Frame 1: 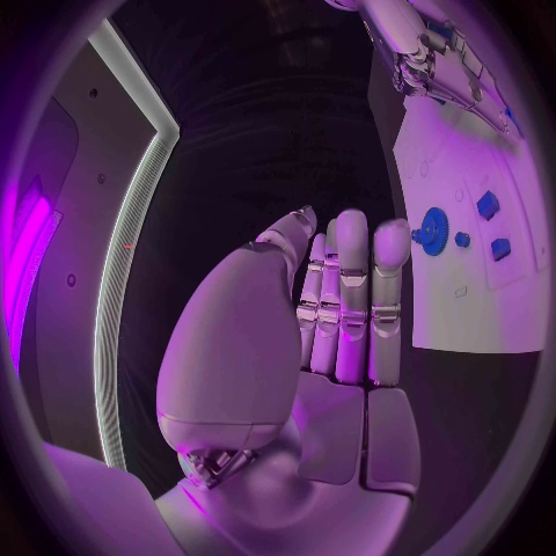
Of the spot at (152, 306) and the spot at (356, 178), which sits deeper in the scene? spot at (152, 306)
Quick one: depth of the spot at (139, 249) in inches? 43.1
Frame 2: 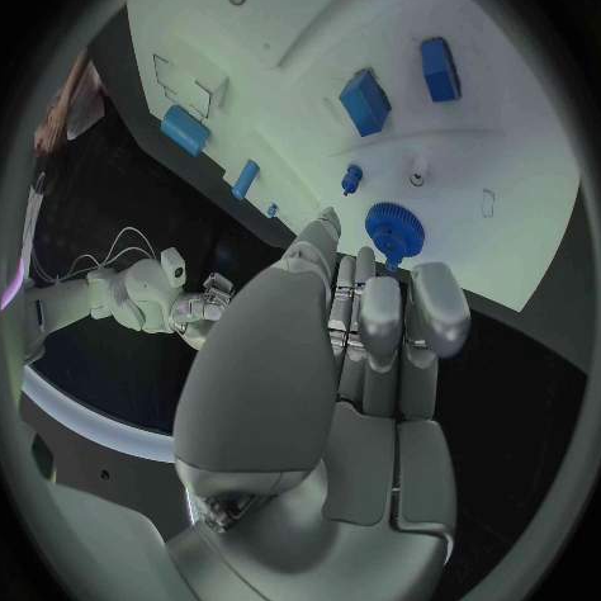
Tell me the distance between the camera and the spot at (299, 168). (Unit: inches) 6.2
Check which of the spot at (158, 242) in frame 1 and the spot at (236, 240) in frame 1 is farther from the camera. spot at (158, 242) in frame 1
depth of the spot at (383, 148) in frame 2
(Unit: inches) 3.6
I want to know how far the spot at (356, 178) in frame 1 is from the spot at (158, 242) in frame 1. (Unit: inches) 55.1
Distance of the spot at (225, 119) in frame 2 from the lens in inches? 5.2
